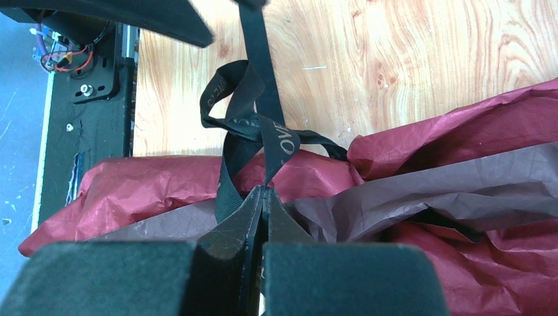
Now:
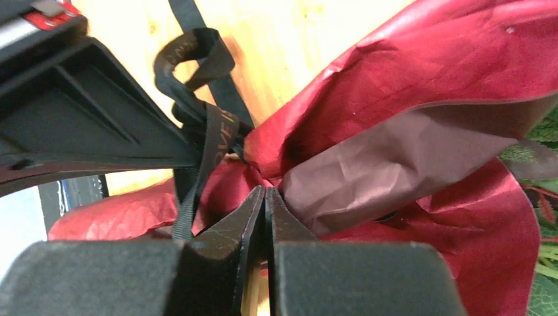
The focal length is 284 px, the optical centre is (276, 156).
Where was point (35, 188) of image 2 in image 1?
[40, 172]
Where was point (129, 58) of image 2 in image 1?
[191, 71]
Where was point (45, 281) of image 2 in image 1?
on the gripper
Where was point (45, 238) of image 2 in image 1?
[34, 228]
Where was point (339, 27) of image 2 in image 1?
[408, 99]
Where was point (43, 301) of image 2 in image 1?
on the gripper
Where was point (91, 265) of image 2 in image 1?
on the gripper
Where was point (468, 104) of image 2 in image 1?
out of view
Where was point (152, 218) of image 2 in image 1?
hidden
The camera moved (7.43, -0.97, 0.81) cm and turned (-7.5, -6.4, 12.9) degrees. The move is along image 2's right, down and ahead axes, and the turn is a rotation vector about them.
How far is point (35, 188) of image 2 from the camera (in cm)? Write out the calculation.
In image 1: (40, 172)
Lens distortion: small
With the camera's turn undone = (40, 172) rotated by (7.5, 6.4, -12.9) degrees = (95, 180)
Disparity in x = 95 - 35 = 60 px
Pixels from centre = 95 - 276 = -181 px
Depth = (focal length * move right - pixels from centre * move ahead) / disparity = (284 * 7.43 - (-181) * 0.81) / 60 = (2110.12 - (-146.61)) / 60 = 2256.73 / 60 = 37.6 cm
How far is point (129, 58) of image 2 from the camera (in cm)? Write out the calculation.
In image 1: (191, 71)
Lens distortion: small
With the camera's turn undone = (191, 71) rotated by (7.5, 6.4, -12.9) degrees = (200, 51)
Disparity in x = 200 - 129 = 71 px
Pixels from centre = 200 - 276 = -76 px
Depth = (focal length * move right - pixels from centre * move ahead) / disparity = (284 * 7.43 - (-76) * 0.81) / 71 = (2110.12 - (-61.56)) / 71 = 2171.68 / 71 = 30.6 cm
